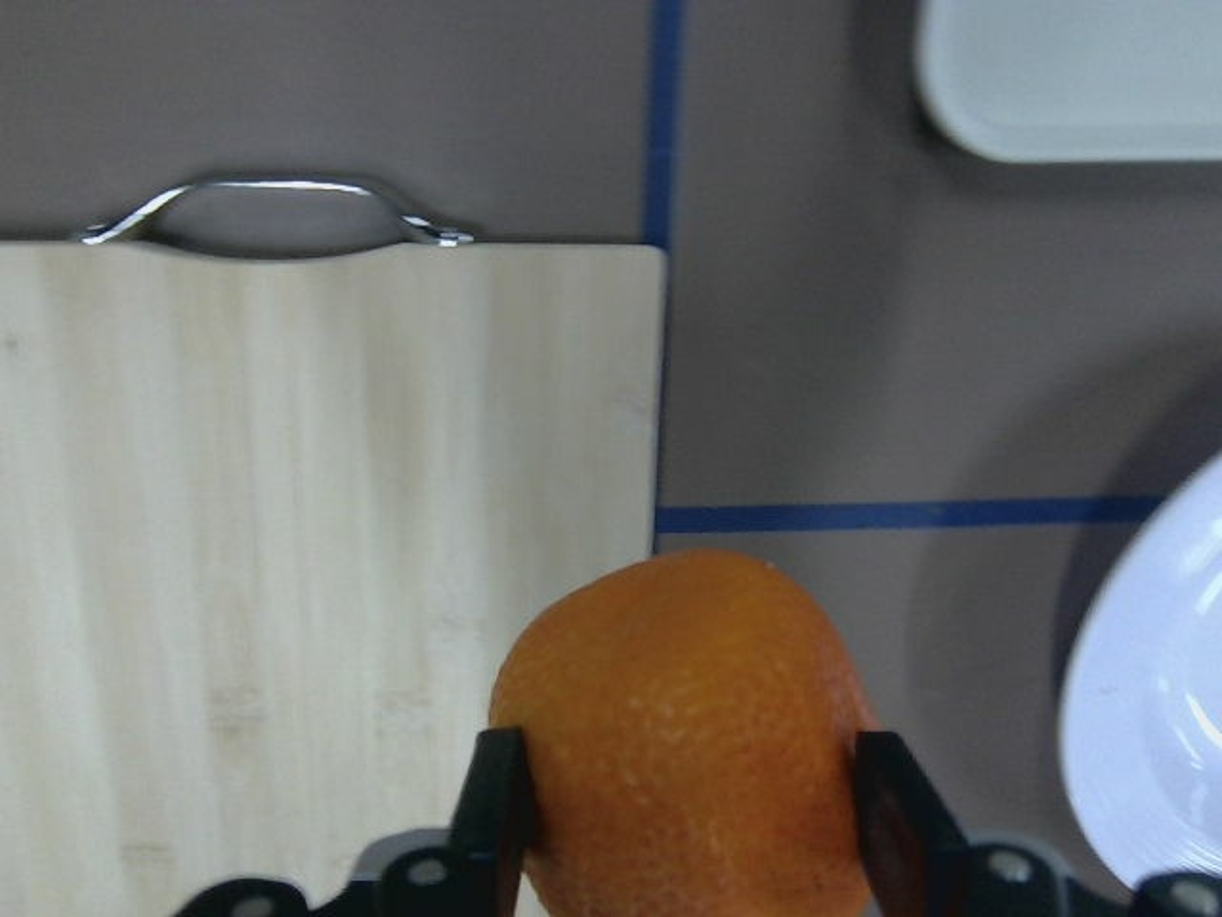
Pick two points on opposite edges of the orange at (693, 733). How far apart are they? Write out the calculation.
Actual size ≈ 5.7 cm
Edges: (524, 733), (854, 733)
Apparent size = 854 - 524 = 330 px
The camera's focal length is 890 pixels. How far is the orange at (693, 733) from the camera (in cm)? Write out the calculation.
Depth = focal length × actual size / apparent size = 890 × 5.7 / 330 = 15.4 cm
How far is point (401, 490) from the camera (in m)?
0.293
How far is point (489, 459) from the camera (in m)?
0.290
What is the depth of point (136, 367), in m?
0.280
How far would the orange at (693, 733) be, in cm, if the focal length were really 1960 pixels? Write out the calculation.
Depth = focal length × actual size / apparent size = 1960 × 5.7 / 330 = 33.9 cm
